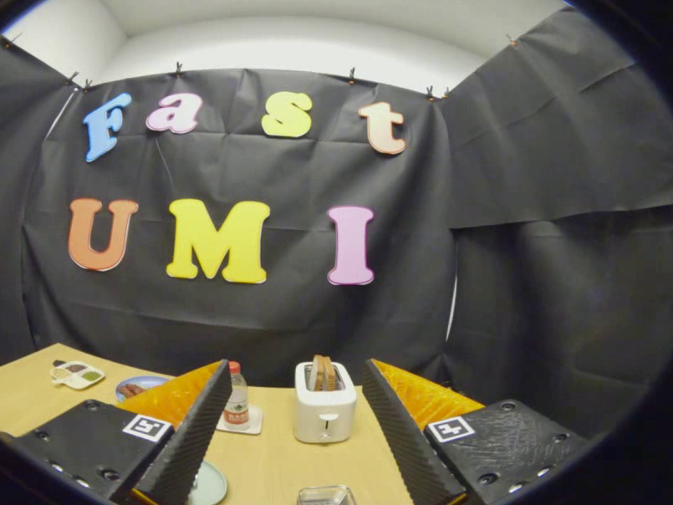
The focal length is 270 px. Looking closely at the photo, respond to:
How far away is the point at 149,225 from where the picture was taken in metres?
0.769

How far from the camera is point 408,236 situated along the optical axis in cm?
96.2

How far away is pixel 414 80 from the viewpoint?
1019 mm

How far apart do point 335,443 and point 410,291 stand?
64.5cm

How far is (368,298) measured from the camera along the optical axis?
36.93 inches

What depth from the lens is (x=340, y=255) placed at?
91.5cm

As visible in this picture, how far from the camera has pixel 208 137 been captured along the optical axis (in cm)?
83.4

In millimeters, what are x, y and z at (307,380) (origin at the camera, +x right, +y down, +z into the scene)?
(-57, 331, 538)

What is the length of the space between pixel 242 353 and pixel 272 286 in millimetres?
287

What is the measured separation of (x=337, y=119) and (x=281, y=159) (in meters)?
0.322

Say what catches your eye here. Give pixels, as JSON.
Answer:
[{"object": "wooden table", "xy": [270, 466]}]

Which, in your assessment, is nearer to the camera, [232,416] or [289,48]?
[232,416]

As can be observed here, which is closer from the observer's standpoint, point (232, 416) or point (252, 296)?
point (232, 416)

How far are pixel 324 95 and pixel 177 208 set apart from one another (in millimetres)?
793

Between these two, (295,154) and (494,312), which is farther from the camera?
(295,154)

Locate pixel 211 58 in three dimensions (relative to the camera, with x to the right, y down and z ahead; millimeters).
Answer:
(-552, -1056, 834)

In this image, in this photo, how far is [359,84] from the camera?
3.229 feet

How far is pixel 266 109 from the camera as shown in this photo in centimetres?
90.2
